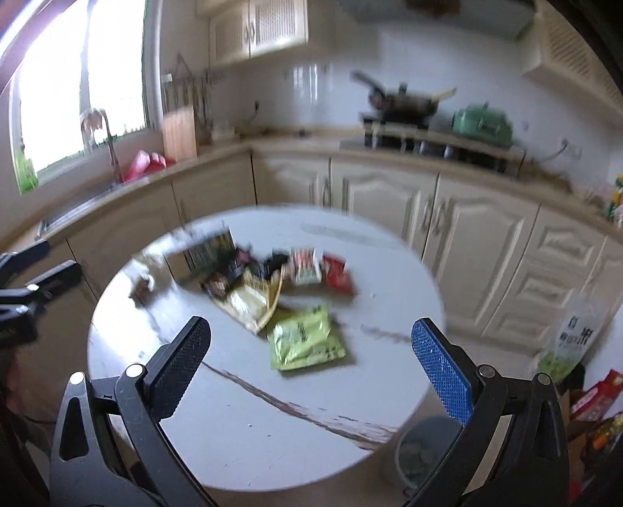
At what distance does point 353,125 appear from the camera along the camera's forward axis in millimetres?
1262

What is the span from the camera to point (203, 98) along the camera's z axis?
1.17 metres

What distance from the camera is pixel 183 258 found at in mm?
342

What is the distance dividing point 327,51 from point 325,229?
3.918ft

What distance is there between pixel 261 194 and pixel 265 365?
98.2cm

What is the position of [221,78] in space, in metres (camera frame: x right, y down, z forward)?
(-0.591, -1.153, 1.221)

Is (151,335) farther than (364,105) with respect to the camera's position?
No

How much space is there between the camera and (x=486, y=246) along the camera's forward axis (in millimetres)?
710

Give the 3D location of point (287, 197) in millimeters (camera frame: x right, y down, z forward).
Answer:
(-103, -241, 1053)

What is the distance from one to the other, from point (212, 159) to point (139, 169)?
13.56 inches

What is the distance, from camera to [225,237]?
38.3 cm

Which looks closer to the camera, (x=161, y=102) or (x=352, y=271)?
(x=352, y=271)

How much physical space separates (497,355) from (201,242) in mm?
1307

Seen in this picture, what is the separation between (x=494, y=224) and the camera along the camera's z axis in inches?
25.87

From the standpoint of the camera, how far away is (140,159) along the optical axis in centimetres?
82.2

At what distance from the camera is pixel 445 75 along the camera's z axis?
2.826ft

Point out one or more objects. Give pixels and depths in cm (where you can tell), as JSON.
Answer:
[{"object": "bin", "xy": [425, 452]}, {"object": "red packet", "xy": [337, 273], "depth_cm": 34.2}, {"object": "yellow wrapper", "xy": [253, 300], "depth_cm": 31.3}, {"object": "green snack bag", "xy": [308, 339], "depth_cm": 25.5}, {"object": "round table", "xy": [218, 441], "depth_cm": 16.0}]

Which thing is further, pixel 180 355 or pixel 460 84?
pixel 460 84
